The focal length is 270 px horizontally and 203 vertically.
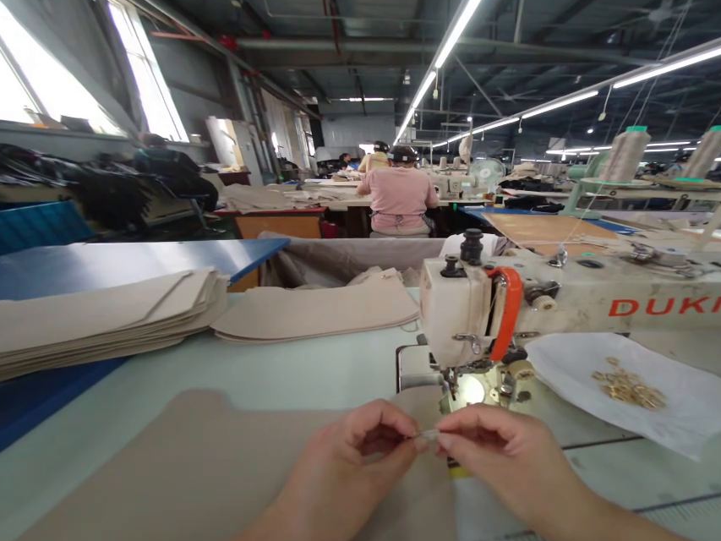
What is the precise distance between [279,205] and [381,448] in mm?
1805

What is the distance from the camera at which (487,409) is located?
210 mm

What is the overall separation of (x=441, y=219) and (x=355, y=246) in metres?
1.25

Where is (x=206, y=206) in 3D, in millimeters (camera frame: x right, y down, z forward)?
(-1740, -1036, 3865)

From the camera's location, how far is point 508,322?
0.527ft

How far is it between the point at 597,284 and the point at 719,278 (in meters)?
0.12

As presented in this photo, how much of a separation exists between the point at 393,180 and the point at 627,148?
1.21 metres

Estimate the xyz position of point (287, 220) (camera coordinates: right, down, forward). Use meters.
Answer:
(-0.391, -0.383, 1.733)

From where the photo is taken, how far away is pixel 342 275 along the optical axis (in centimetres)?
112.0

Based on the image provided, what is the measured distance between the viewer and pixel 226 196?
178.9 cm

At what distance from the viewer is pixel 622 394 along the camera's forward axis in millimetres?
257

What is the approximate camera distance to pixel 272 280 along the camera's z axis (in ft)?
3.76

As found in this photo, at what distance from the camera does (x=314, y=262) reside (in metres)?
1.14

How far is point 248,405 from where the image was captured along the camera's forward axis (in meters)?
0.34

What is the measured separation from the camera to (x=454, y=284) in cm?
19.4

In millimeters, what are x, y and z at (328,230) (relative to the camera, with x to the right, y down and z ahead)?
(-175, -338, 1804)
